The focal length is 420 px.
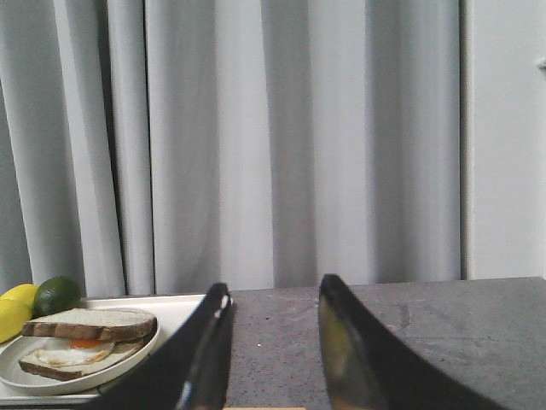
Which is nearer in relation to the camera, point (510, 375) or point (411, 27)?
point (510, 375)

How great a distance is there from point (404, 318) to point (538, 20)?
0.502 metres

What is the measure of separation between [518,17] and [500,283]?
423 mm

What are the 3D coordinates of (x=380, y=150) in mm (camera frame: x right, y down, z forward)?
(189, -77, 726)

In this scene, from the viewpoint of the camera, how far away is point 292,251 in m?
0.775

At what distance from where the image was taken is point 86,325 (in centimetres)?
52.9

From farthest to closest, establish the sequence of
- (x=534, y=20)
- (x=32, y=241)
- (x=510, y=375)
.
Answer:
(x=32, y=241) > (x=534, y=20) > (x=510, y=375)

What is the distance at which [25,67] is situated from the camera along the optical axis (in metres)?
0.728

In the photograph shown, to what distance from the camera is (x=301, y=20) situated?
0.709 meters

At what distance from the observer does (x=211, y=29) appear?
0.722m

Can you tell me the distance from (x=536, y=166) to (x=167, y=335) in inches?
24.96

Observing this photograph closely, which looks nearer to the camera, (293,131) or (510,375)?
(510,375)

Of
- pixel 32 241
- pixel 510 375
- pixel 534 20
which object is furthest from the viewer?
pixel 32 241

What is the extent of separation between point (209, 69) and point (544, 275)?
2.184ft

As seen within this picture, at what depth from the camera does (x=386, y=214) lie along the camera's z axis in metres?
0.746

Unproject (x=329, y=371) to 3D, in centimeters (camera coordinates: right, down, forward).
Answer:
(1.4, 4.1, 9.8)

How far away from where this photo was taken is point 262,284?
2.559ft

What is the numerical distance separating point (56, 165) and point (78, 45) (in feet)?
0.739

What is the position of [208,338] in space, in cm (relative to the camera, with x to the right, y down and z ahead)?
(-1.2, 2.8, 8.3)

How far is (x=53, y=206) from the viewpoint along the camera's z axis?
31.06 inches

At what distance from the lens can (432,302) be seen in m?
0.650

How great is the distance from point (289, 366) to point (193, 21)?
1.850 feet
